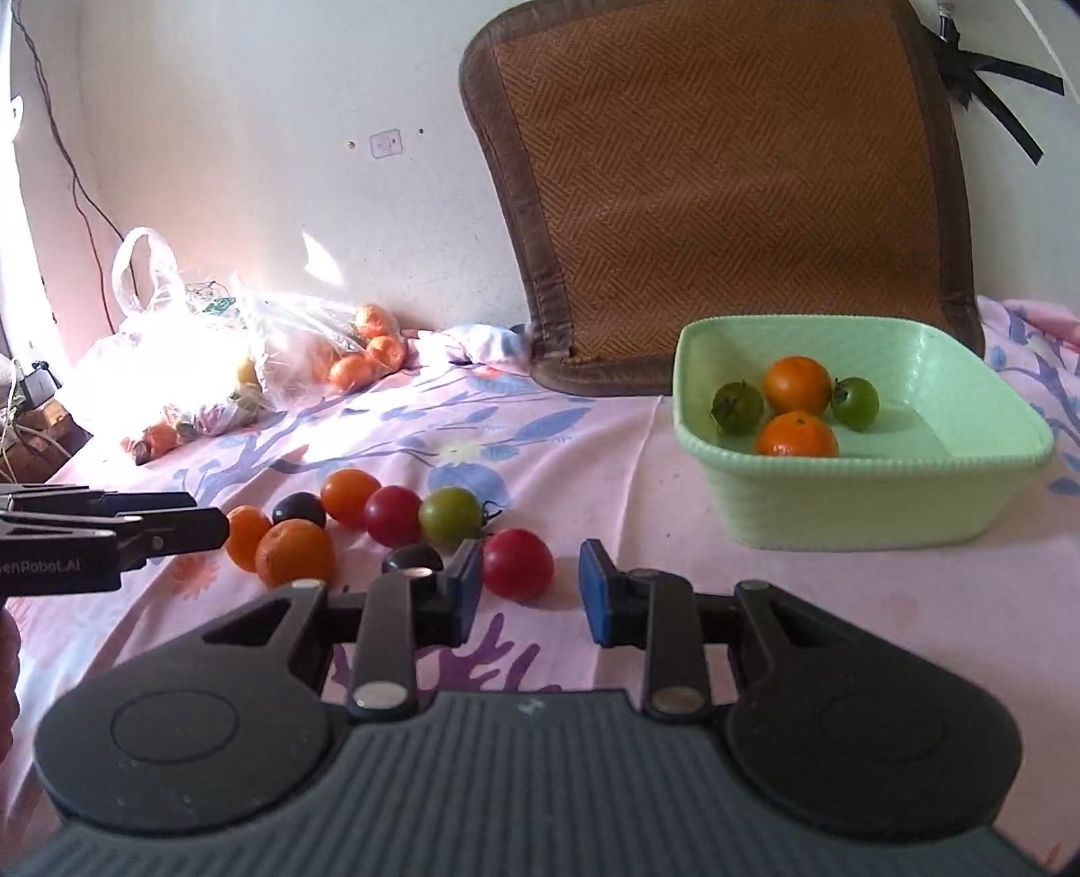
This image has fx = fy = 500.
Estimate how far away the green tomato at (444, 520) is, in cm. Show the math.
Physical size ≈ 2.7 cm
Endpoints: (423, 531), (480, 503)
Size in the image = sqrt((480 - 423)^2 + (531 - 503)^2) = 64 px
Distance from the camera = focal length * physical size / size in the image = 500 * 2.7 / 64 = 21.1 cm
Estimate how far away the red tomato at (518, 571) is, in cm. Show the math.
Physical size ≈ 2.8 cm
Endpoints: (518, 528), (519, 603)
Size in the image = sqrt((519 - 518)^2 + (603 - 528)^2) = 75 px
Distance from the camera = focal length * physical size / size in the image = 500 * 2.8 / 75 = 18.7 cm
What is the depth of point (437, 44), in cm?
32.3
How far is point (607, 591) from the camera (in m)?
0.097
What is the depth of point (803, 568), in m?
0.165
